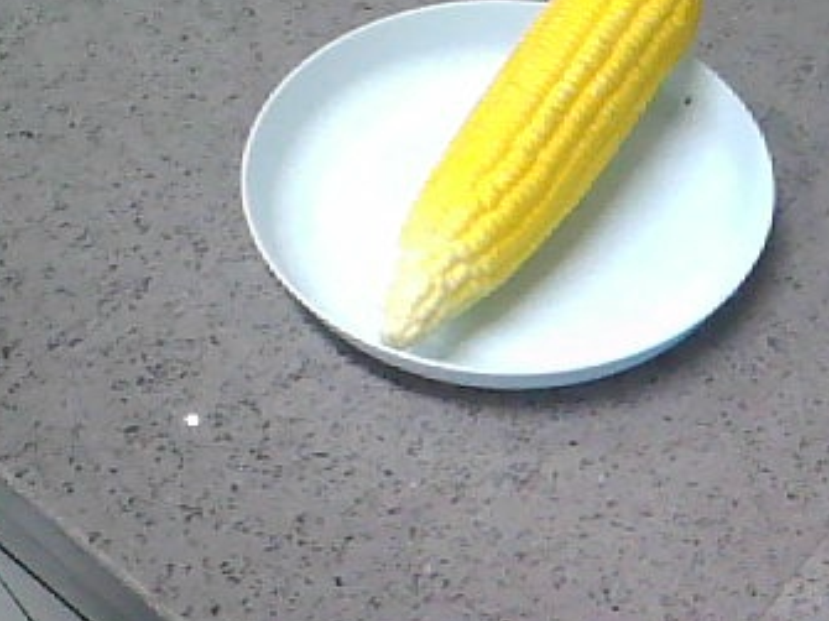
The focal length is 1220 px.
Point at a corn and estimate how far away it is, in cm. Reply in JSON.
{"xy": [553, 119], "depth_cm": 39.8}
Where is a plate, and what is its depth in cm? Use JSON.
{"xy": [666, 236], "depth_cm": 43.7}
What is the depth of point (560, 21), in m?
0.416
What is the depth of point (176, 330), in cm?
40.1
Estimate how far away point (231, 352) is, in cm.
39.7
